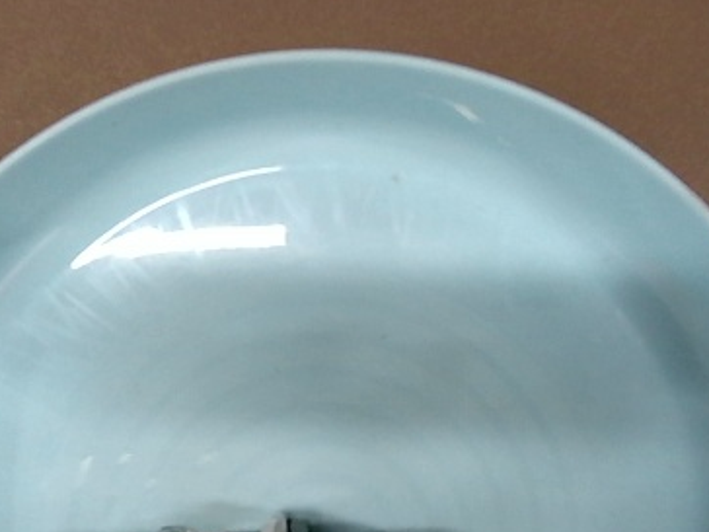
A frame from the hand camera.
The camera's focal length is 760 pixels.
At what distance from the camera does the blue plate at (x=493, y=342) appear? Roughly is fine. Write numbers in words.
Answer: Fourteen centimetres
Depth estimate for the spot at (x=236, y=425), please. Roughly is fine. Write numbers in words.
Answer: Fourteen centimetres
In this picture, how far from the camera is the spot at (x=585, y=170)? Roughly is fine. Write numbers in words.
Answer: Fourteen centimetres
Between the blue plate at (x=493, y=342) and the spot at (x=271, y=104), what's the distance? Roughly is fine. Write numbers in words.
Answer: Six centimetres
